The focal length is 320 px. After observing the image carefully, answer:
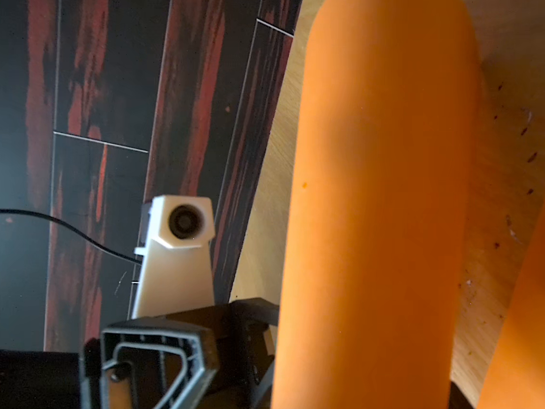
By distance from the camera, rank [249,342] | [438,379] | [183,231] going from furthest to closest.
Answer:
[183,231] > [249,342] > [438,379]

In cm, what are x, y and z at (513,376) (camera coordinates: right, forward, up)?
(9.4, 10.6, -6.3)

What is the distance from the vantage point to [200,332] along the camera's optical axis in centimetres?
14.1

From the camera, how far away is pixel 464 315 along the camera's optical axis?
0.132 m

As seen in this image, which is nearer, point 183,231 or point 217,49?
point 183,231

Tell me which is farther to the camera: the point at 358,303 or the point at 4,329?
the point at 4,329

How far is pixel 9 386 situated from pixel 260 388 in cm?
14.0

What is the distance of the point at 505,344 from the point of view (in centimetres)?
11.0

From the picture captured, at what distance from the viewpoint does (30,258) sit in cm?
61.5

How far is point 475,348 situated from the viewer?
0.406 ft

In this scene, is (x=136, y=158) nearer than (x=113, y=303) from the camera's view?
Yes

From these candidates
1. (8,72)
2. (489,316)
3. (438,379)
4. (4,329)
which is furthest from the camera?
(4,329)

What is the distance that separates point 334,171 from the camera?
0.237 ft

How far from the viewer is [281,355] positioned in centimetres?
7.4

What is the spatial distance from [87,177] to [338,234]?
1.926 ft

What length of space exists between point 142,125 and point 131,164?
64 millimetres

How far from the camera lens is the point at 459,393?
0.243 ft

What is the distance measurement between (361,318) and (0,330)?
0.763m

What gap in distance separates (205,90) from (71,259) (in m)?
0.343

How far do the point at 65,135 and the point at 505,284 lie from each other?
1.938 feet

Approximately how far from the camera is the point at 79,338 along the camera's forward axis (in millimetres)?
689

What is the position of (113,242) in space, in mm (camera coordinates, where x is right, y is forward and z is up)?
(-257, 629, -62)

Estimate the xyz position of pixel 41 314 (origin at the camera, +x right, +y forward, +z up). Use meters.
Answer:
(-0.377, 0.657, -0.178)
